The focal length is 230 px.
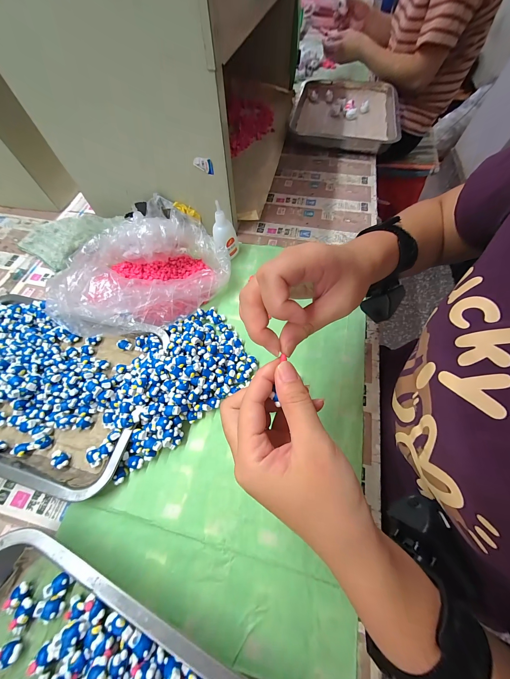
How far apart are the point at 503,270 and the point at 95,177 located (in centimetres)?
59.5

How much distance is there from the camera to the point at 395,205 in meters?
0.902

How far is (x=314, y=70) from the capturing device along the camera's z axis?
2.138ft

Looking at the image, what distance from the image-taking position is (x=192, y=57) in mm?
251

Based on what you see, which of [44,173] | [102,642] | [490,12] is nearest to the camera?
[102,642]

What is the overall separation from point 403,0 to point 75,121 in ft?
2.569

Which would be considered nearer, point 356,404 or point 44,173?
point 356,404

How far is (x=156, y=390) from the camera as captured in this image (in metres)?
0.272

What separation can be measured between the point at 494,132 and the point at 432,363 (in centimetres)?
186.2

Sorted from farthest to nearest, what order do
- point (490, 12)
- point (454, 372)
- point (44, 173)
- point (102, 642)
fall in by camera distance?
point (490, 12) > point (44, 173) > point (102, 642) > point (454, 372)

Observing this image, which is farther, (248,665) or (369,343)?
(369,343)

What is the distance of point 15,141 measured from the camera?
0.383m

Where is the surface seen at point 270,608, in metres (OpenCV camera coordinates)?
(0.014, 0.244, 0.211)

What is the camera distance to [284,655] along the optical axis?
7.75 inches

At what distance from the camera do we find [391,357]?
0.372m

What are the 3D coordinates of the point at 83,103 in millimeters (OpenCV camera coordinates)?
(-245, -337, 332)

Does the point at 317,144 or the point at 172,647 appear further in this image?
the point at 317,144

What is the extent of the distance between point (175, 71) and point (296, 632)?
0.586m

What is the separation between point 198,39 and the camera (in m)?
0.237

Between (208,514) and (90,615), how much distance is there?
120mm

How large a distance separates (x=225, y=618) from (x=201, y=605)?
0.080 feet

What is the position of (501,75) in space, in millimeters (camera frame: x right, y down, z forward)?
(1102, -1178, 1039)

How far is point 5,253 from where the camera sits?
44.0cm
